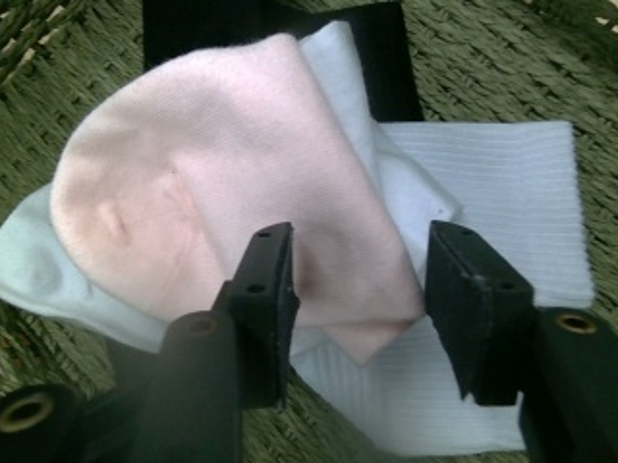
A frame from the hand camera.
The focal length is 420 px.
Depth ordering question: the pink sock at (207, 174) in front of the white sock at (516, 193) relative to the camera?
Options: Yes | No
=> Yes
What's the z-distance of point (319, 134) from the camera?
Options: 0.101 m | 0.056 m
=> 0.101 m
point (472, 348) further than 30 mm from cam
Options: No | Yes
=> Yes
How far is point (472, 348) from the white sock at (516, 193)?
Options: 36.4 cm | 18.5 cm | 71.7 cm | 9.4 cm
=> 9.4 cm
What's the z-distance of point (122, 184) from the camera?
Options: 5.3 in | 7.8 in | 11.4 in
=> 5.3 in
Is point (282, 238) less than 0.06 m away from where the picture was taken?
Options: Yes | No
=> No
